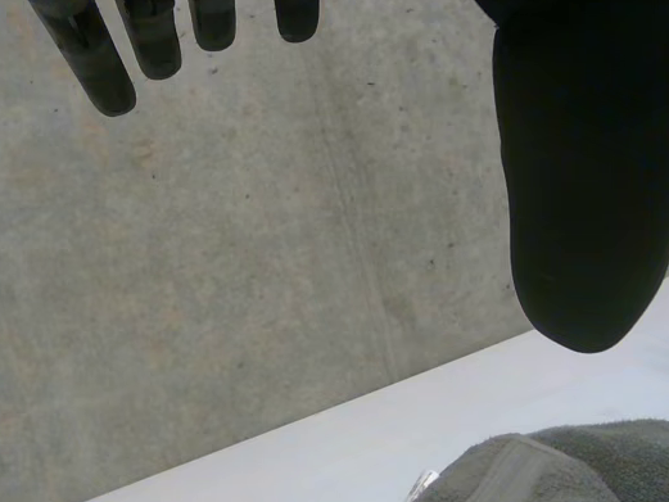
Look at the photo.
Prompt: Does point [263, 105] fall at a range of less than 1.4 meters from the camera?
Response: Yes

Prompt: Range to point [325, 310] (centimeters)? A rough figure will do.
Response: Approximately 72 centimeters

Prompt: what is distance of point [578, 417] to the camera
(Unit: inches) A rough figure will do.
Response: Approximately 22 inches

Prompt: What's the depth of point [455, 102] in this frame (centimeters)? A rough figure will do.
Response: Approximately 75 centimeters

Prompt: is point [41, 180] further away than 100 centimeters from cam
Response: No

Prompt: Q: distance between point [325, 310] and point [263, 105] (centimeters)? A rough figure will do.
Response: Approximately 29 centimeters

